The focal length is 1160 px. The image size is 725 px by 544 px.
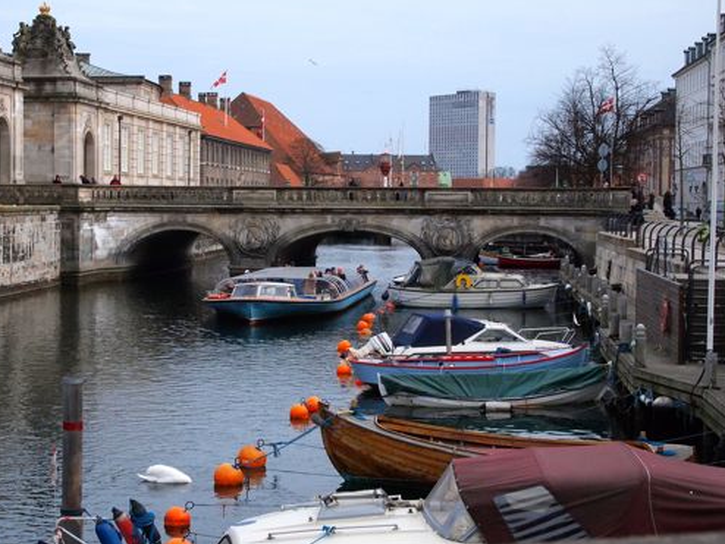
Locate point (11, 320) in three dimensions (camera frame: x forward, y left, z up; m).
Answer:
(46.37, 14.09, -1.94)

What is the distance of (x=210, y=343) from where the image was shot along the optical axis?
4240 cm

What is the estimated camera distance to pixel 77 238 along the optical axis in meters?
62.1

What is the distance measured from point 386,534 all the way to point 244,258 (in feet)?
164

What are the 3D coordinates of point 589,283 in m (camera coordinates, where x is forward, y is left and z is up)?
(54.27, -10.53, -0.54)

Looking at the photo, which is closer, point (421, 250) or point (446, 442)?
point (446, 442)

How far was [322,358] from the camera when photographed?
39.6 metres

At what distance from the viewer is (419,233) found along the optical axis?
62728 millimetres

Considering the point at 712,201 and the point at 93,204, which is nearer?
the point at 712,201

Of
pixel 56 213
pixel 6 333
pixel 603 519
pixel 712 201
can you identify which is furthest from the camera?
pixel 56 213

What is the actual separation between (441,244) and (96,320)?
70.4 ft

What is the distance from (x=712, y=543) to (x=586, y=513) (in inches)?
444

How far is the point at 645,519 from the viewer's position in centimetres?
1394

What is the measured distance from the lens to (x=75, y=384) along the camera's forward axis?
17248 millimetres

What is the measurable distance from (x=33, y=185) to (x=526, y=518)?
52.6 metres

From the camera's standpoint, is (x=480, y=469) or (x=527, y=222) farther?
(x=527, y=222)

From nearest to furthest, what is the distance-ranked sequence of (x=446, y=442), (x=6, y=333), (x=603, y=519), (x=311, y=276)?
1. (x=603, y=519)
2. (x=446, y=442)
3. (x=6, y=333)
4. (x=311, y=276)

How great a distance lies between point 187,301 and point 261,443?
32769mm

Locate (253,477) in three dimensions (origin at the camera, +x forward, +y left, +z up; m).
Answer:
(23.02, 2.17, -4.07)

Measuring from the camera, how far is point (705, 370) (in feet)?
80.2

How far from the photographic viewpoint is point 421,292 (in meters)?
53.4

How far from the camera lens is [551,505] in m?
13.8

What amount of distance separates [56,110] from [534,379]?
47.4m
